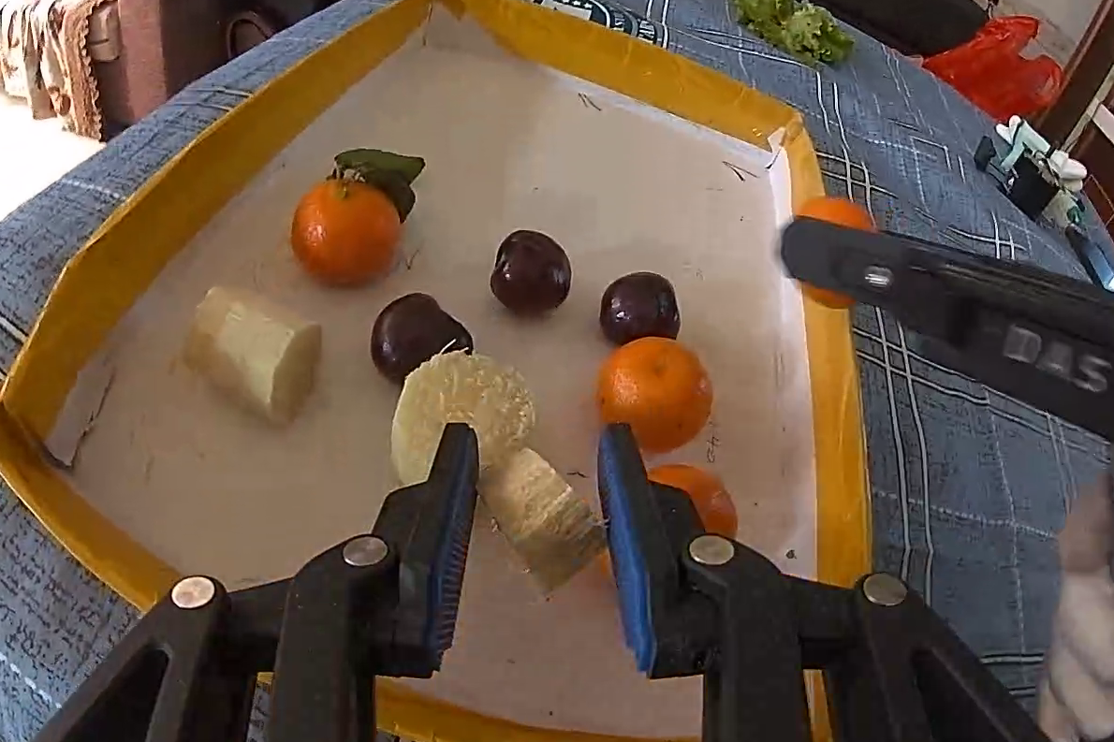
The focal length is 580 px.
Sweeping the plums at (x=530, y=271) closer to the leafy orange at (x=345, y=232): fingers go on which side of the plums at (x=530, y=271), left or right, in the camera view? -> right
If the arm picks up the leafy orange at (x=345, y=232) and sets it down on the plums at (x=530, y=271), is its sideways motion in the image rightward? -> yes
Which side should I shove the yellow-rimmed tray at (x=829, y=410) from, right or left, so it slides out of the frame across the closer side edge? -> left
